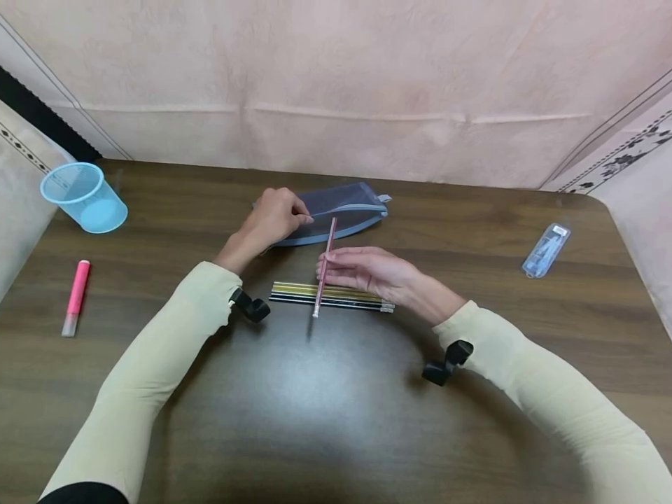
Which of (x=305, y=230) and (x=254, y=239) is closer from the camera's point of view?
(x=254, y=239)

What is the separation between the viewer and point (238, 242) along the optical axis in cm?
41.0

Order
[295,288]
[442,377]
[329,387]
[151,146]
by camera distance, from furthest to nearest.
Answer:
[151,146] → [295,288] → [329,387] → [442,377]

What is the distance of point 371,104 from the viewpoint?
0.49 m

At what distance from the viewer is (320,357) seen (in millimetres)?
466

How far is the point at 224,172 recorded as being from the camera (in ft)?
2.10

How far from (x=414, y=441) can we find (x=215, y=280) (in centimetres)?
33.1

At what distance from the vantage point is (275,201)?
17.67 inches

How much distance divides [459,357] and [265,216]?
0.30 m

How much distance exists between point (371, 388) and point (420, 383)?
68 mm

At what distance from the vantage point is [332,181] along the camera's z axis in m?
0.65

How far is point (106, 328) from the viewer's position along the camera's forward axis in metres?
0.45

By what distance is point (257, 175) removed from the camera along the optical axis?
644 millimetres

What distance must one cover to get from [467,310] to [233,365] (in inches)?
12.18

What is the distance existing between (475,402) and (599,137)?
49.2 centimetres

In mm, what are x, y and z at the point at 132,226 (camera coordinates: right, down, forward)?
(-359, -51, 547)

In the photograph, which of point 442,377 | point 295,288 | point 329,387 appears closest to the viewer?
point 442,377

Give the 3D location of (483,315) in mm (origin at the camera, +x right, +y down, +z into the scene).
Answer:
(164, 79, 397)

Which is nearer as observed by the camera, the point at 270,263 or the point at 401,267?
the point at 401,267

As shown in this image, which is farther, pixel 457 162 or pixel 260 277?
pixel 457 162

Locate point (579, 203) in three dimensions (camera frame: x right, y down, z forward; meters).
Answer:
(0.456, -0.103, 0.688)

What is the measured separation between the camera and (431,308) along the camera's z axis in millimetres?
418

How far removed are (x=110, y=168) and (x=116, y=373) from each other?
496mm
